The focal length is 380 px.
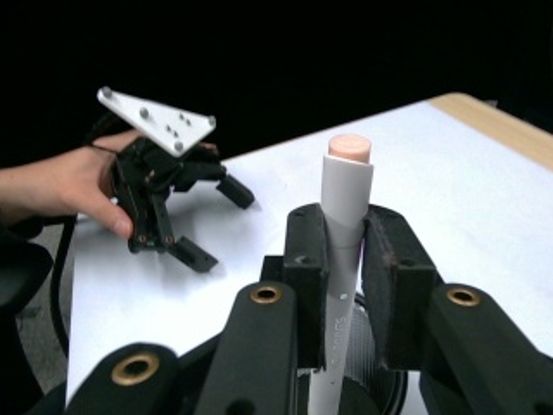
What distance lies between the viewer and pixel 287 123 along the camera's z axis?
0.863m

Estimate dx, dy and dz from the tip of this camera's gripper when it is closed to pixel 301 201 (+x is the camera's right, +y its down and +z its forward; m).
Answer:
(0.010, -0.013, 0.297)

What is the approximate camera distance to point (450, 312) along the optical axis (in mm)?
63

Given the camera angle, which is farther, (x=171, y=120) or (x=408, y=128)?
(x=408, y=128)

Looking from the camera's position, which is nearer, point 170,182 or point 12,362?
point 170,182

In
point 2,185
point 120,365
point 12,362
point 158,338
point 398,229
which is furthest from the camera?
point 12,362

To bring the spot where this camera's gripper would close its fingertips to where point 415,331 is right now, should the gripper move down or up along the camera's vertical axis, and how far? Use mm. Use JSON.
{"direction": "down", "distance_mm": 18}

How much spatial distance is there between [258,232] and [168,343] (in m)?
0.132

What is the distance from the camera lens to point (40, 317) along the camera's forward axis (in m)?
1.261

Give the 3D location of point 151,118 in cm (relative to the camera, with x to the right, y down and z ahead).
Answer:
(-9.7, -7.0, 30.1)

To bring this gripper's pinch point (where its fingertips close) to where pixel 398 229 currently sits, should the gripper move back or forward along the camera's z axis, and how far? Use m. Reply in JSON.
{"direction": "back", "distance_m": 0.024}

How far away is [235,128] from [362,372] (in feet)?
2.096

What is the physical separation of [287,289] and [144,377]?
0.091ft

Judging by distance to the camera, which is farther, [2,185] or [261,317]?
[2,185]

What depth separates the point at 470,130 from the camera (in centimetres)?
47.6

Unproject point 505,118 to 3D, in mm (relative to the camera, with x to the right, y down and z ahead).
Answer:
(336, -131, 524)

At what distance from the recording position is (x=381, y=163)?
444mm

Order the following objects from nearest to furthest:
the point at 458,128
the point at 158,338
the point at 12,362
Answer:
the point at 158,338
the point at 12,362
the point at 458,128

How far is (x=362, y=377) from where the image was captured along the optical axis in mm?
242

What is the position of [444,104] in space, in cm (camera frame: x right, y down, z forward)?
(26.9, -16.4, 57.8)

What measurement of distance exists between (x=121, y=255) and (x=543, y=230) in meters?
0.404

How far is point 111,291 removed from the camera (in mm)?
348

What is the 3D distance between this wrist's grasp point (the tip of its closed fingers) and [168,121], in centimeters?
23.5

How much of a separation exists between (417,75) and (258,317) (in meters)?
1.105

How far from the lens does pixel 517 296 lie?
283 mm

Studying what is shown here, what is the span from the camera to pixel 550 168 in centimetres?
42.7

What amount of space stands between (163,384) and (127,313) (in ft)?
0.985
